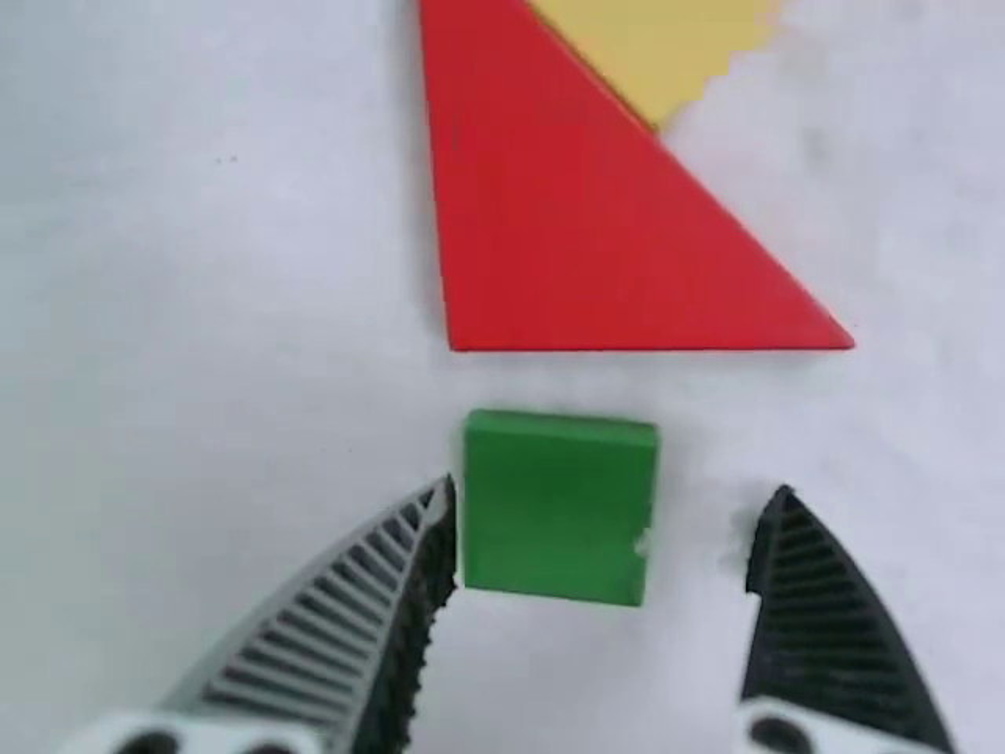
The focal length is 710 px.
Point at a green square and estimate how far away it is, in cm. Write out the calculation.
Pixel: (558, 506)
Edges: (461, 498), (652, 514)
Size in the image = √((652 - 461)² + (514 - 498)²) = 192 px
Real size ≈ 3.5 cm
Distance from the camera = focal length × real size / size in the image = 710 × 3.5 / 192 = 12.9 cm
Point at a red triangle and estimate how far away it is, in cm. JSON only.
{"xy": [581, 220], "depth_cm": 11.2}
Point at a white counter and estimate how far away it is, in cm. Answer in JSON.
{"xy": [190, 314], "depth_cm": 13.4}
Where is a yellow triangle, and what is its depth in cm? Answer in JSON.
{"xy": [660, 47], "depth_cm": 10.1}
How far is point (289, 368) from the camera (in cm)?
13.5
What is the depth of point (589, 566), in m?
0.135
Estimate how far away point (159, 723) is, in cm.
7.6
